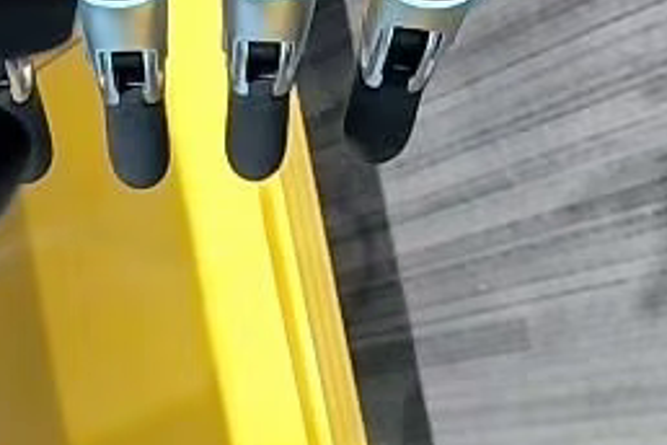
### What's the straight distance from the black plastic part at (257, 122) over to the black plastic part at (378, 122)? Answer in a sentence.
From the black plastic part at (257, 122) to the black plastic part at (378, 122) it is 1.1 inches.

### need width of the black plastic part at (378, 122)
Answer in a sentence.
In reality, the black plastic part at (378, 122) is 0.6 inches wide.

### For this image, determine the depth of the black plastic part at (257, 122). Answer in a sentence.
The photo places the black plastic part at (257, 122) at a depth of 6.9 inches.

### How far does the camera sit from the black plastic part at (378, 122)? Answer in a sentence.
Along the camera's viewing axis, the black plastic part at (378, 122) is 6.4 inches out.

